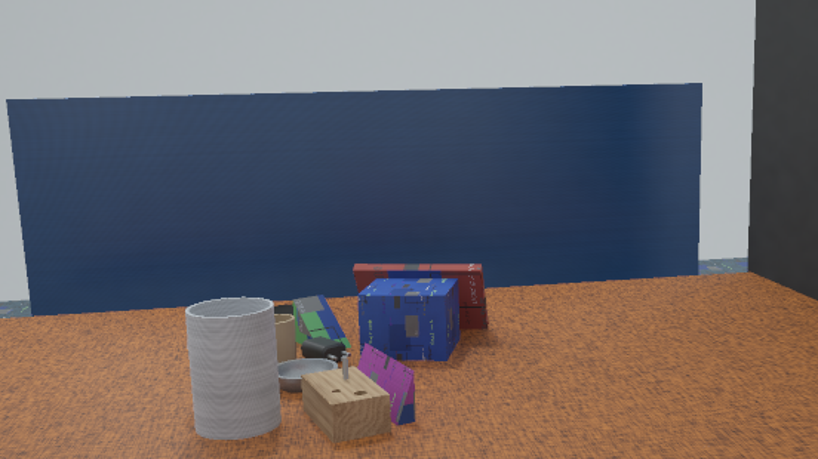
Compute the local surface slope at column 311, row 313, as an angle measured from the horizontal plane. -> Around 38 degrees.
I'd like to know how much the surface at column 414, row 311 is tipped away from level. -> Around 90 degrees.
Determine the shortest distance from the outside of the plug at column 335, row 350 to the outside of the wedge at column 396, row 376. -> Around 0.08 metres.
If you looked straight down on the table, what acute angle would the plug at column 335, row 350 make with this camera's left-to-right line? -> Around 51 degrees.
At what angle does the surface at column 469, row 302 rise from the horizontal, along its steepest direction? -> Around 60 degrees.
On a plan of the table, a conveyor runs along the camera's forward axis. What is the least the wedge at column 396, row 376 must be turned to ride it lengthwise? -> Around 25 degrees.
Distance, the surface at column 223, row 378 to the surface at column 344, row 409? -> Around 0.11 metres.
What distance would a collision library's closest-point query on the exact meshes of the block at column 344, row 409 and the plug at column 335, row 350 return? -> Around 0.12 metres.
